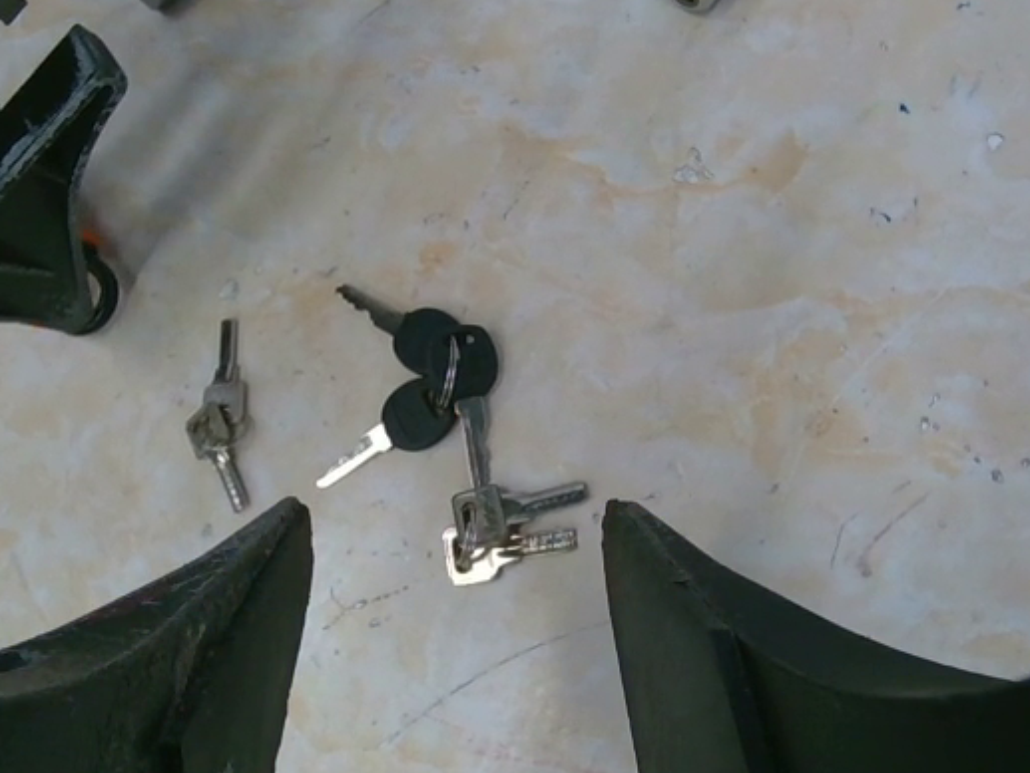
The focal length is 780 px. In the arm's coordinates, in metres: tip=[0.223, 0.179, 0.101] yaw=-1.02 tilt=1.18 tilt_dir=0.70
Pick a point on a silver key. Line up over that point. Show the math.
Silver key: pixel (479, 505)
Where the gripper would land: (567, 558)
Gap right in the picture ≈ -0.026 m
Gap up in the picture ≈ 0.017 m
Picture right, in the arm's axes = (cos(yaw), sin(yaw)) = (cos(-1.02), sin(-1.02)) = (0.523, -0.852)
Picture up, in the arm's axes = (-sin(yaw), cos(yaw)) = (0.852, 0.523)
Move = gap right * picture right + gap up * picture up = -0.026 * (0.523, -0.852) + 0.017 * (0.852, 0.523) = (0.001, 0.031) m
New position = tip + move = (0.223, 0.179) + (0.001, 0.031) = (0.224, 0.210) m
Length of the move = sqrt(0.001^2 + 0.031^2) = 0.031 m
Lined up already (within 0.02 m)? 0.031 >= 0.02, so no
